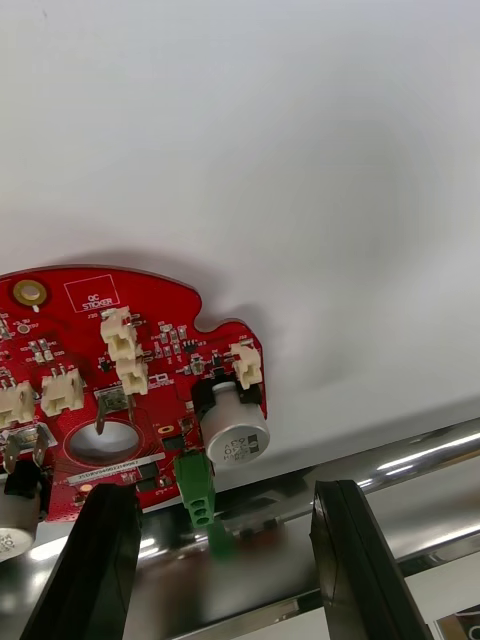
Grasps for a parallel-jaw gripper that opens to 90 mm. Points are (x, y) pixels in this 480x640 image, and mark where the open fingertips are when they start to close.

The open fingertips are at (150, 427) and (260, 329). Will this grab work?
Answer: No

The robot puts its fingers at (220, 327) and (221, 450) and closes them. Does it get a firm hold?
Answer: Yes

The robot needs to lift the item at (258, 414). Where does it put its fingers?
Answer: [[151, 405], [296, 385]]

